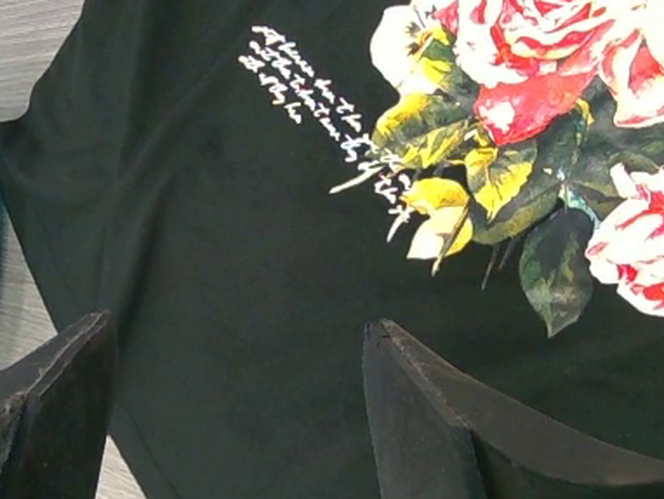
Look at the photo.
The camera is separated from the surface at <239, 87> by 33.7 cm.
In camera coordinates, the surface at <87, 145> has a depth of 38.6 cm.
From the lens, the surface at <84, 126> is about 38.8 cm away.
When the surface at <595, 0> and the surface at <228, 263> are compared by camera distance, the farther is the surface at <228, 263>.
The surface at <159, 496> has a depth from the camera of 37.3 cm.
